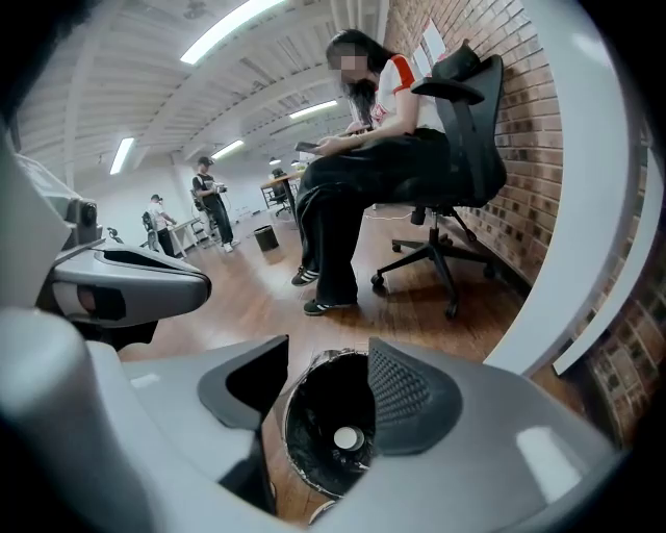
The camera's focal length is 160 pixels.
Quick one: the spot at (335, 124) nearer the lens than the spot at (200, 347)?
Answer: no
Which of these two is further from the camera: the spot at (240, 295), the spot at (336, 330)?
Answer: spot at (240, 295)
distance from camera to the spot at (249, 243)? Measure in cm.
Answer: 223.9
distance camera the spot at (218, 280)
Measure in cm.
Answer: 134.7
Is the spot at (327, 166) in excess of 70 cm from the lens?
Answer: no
